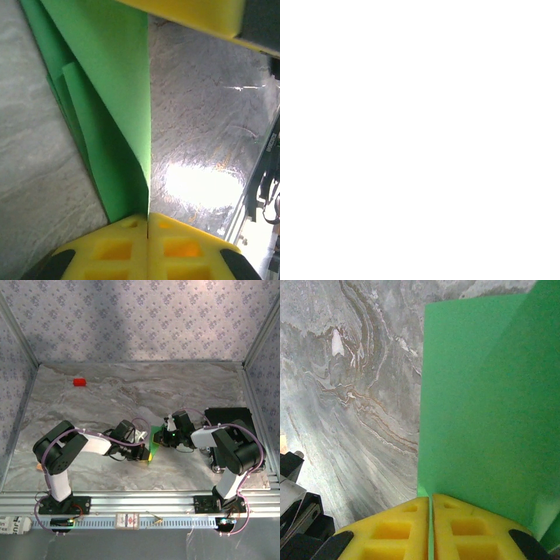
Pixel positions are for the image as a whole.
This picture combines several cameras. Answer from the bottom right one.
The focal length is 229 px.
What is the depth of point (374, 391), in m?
0.126
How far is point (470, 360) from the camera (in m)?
0.071
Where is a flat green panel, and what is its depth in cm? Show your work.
Position in the image: (504, 408)
Opposite edges: (517, 295), (517, 520)
Size in pixels = 520 − 295 = 225 px
Real size ≈ 6.2 cm
Distance = focal length × real size / size in pixels = 229 × 6.2 / 225 = 6.3 cm
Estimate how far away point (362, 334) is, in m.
0.125
